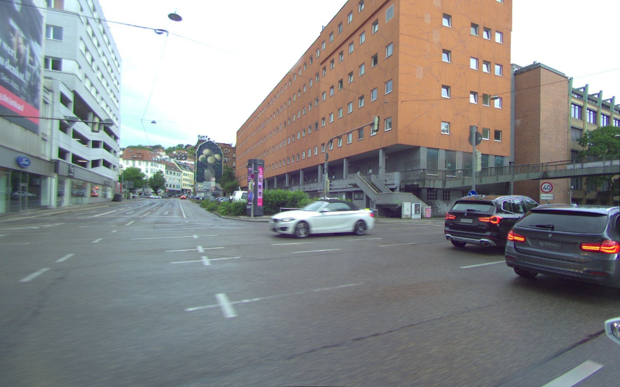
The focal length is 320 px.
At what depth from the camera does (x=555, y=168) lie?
3649 cm

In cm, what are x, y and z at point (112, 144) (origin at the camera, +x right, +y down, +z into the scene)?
(-3713, -906, 5896)

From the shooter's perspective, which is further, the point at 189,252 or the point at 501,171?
the point at 501,171

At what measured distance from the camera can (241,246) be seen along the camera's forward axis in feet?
29.2

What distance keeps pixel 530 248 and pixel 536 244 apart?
0.30 ft

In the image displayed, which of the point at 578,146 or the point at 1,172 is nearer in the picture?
the point at 1,172

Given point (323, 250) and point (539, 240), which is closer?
point (539, 240)

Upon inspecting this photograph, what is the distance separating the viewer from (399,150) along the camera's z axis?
123ft

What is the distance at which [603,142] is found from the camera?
165 feet

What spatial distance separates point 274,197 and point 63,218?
1545 cm

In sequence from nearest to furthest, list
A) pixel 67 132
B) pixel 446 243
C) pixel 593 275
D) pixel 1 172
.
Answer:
pixel 593 275 → pixel 446 243 → pixel 1 172 → pixel 67 132

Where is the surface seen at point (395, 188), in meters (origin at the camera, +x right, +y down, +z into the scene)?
(8.71, -0.73, 33.37)

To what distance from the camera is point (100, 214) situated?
2248 centimetres

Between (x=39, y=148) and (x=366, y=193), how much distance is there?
3158 cm

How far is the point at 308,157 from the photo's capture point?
5499 cm

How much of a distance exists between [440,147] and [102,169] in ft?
169

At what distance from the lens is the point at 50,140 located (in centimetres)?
3129

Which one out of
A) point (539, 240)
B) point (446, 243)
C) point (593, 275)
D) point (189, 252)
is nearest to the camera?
point (593, 275)

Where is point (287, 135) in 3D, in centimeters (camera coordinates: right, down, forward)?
(-512, -1209, 6608)

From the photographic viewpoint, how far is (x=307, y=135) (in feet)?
183

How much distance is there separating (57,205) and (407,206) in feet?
113

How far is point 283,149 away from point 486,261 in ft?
211

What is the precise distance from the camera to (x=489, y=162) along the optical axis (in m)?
38.8
